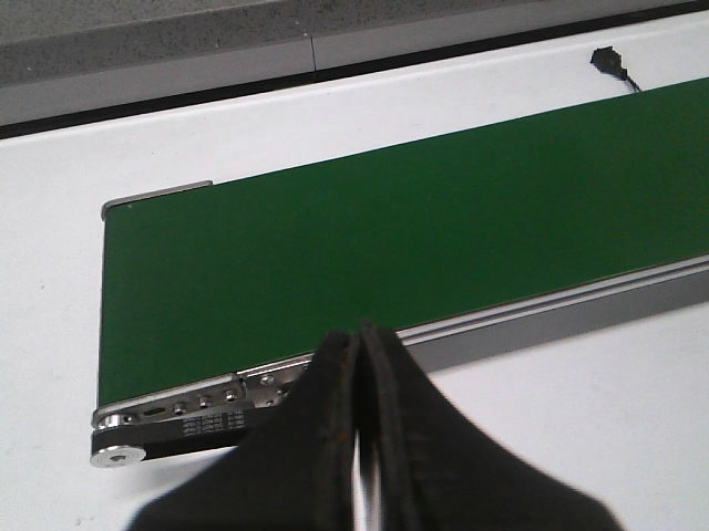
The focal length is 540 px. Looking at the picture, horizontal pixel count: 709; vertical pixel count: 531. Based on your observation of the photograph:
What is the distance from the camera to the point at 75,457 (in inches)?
13.83

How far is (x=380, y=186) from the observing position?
38.4 centimetres

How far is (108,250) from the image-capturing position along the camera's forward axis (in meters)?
0.363

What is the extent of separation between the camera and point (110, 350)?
319 millimetres

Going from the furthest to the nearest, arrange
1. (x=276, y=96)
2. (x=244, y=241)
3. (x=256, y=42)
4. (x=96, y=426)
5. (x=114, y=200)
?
1. (x=276, y=96)
2. (x=256, y=42)
3. (x=114, y=200)
4. (x=244, y=241)
5. (x=96, y=426)

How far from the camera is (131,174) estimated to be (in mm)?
499

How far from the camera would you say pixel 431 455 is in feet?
0.222

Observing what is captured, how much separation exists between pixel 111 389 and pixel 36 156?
0.318 m

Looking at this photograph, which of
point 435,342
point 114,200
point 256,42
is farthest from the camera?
point 256,42

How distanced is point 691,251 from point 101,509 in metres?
0.393

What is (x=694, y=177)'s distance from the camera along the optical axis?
37.1 centimetres

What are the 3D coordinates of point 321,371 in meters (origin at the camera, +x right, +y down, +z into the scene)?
(-0.006, 0.023, 0.096)

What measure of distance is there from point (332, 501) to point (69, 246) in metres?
0.457

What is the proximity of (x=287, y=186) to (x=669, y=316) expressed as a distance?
11.25 inches

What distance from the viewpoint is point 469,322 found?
0.325 meters

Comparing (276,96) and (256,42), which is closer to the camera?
(256,42)

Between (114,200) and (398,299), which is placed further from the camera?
(114,200)

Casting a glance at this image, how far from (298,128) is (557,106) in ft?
0.818

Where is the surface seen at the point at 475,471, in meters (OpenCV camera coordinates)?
(0.014, 0.027, 0.064)

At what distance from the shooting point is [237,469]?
65 millimetres

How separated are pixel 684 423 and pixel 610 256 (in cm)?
11.4

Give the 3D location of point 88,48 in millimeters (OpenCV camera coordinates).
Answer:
(-237, -171, 485)

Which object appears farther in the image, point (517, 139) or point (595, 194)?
point (517, 139)
